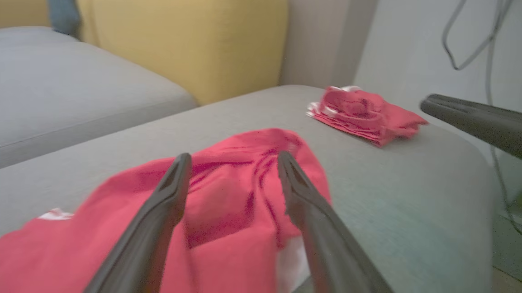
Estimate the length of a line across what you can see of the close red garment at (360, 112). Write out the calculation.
Actual span ≈ 16.8 cm
Endpoints: (322, 96), (413, 135)
Span in pixels = √((413 − 322)² + (135 − 96)²) = 99 px
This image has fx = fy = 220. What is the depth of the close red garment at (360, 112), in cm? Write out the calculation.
Distance from the camera = focal length × actual span / span in pixels = 220 × 16.8 / 99 = 37.3 cm
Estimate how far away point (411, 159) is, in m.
0.34
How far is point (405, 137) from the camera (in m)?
0.39
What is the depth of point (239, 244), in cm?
12.5
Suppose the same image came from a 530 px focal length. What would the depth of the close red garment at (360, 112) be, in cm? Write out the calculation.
Distance from the camera = focal length × actual span / span in pixels = 530 × 16.8 / 99 = 89.9 cm
